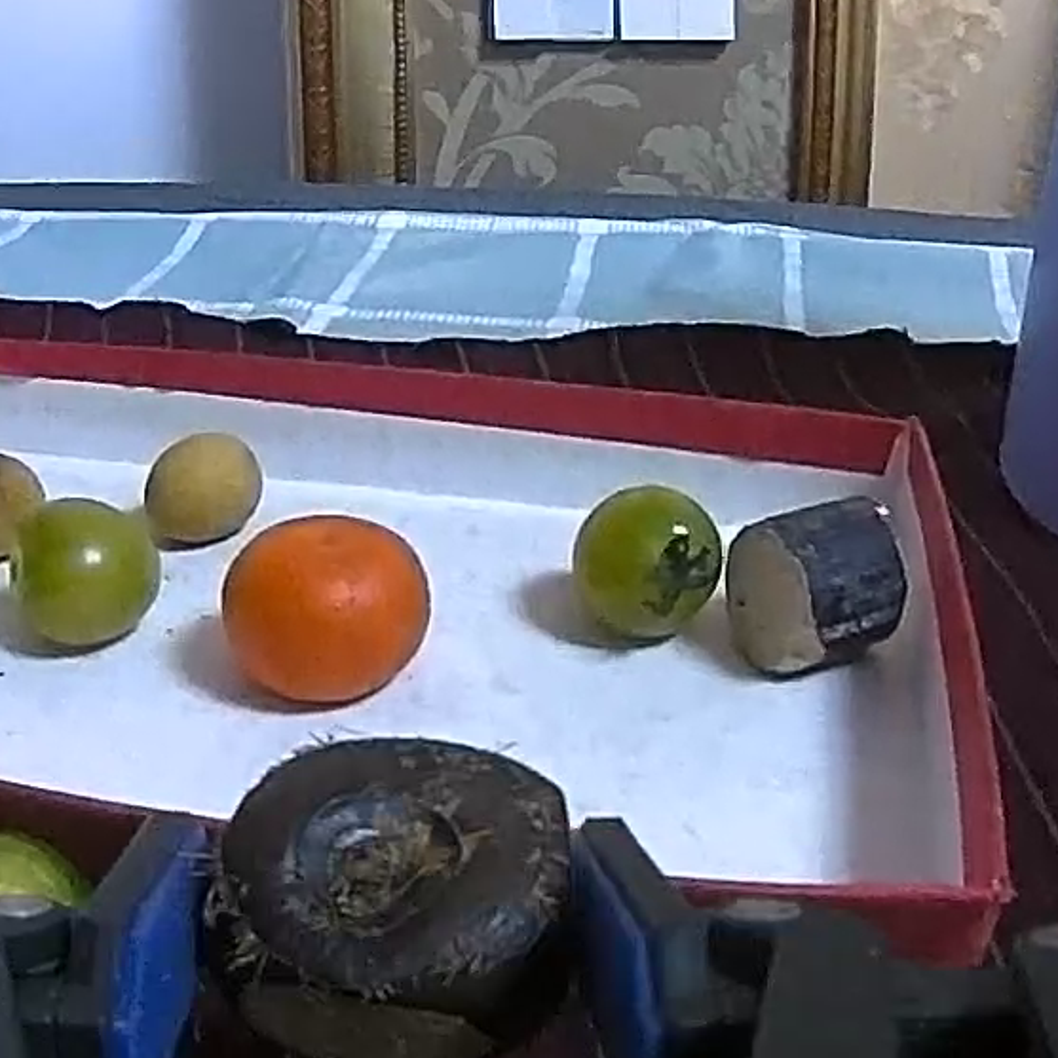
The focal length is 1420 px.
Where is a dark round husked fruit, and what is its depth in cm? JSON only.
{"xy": [396, 876], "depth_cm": 12.8}
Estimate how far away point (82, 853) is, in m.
0.219
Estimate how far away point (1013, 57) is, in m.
1.007
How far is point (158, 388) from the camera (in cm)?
40.1
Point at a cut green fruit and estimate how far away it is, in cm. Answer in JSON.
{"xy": [648, 542], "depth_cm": 30.3}
